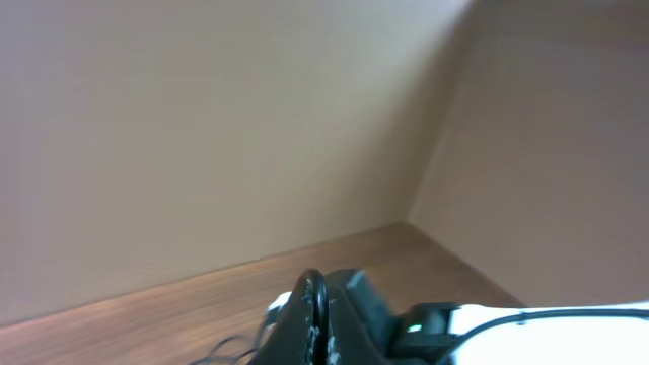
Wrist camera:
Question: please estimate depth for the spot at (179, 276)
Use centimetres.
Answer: 71.9

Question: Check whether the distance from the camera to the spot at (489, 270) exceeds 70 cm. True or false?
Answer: true

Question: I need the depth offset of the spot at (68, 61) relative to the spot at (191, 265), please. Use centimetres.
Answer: -28.3

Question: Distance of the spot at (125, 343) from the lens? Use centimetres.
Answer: 57.5

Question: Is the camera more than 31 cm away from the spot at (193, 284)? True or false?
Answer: true

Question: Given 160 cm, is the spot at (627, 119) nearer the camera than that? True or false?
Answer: true

